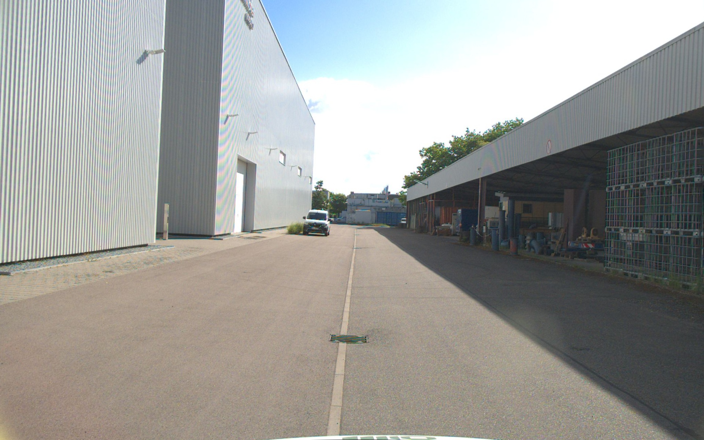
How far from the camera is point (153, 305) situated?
8717 millimetres

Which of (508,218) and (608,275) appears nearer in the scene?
(608,275)

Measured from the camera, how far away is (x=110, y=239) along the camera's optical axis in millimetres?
16550

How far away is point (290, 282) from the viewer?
13.0 meters

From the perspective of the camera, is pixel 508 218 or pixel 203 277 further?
pixel 508 218

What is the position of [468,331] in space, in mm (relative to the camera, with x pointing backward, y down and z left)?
(-7866, 1460, -1476)

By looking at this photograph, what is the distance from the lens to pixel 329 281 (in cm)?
1390

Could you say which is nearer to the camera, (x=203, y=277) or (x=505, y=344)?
(x=505, y=344)

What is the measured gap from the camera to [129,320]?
7605mm

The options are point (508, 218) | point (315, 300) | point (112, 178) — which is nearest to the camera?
point (315, 300)

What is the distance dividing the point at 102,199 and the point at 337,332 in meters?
10.5

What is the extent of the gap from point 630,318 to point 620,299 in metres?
2.51

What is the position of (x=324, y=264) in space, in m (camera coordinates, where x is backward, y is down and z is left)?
(-18.31, 1.41, 1.03)

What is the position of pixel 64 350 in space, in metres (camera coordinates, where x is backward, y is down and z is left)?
(-5.78, 1.25, 2.86)

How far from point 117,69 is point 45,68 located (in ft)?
12.6

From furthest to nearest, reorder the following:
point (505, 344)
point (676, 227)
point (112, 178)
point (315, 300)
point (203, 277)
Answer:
1. point (112, 178)
2. point (676, 227)
3. point (203, 277)
4. point (315, 300)
5. point (505, 344)

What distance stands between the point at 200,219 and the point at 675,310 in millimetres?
22777

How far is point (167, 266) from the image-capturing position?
14.0 metres

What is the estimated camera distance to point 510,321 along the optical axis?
8.65 metres

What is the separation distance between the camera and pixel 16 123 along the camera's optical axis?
1176 cm

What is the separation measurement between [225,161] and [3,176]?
19.2 m

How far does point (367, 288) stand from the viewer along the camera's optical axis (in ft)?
41.9

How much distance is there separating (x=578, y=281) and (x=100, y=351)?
39.7ft
